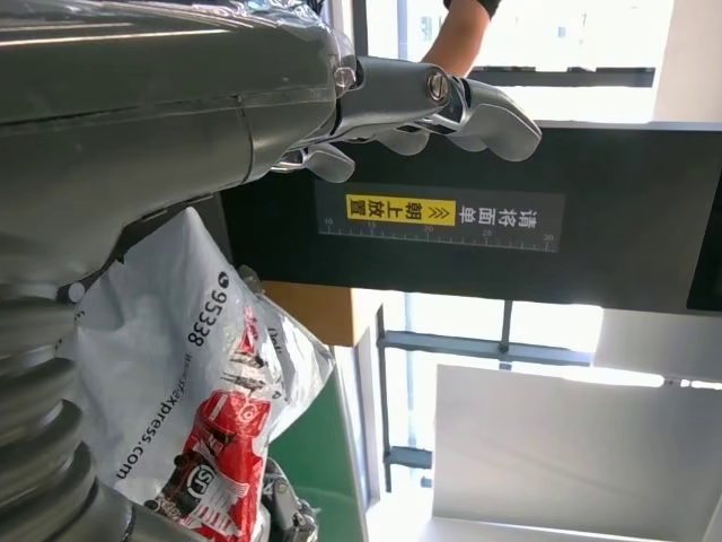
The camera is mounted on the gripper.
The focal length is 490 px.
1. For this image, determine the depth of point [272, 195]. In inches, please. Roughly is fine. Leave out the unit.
14
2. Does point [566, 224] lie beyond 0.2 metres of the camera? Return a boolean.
True
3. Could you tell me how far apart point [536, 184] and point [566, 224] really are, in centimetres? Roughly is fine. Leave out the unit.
3
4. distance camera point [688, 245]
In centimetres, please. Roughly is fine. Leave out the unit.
28
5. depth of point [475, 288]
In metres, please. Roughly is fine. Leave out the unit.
0.34
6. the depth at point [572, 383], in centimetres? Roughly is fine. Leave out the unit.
230
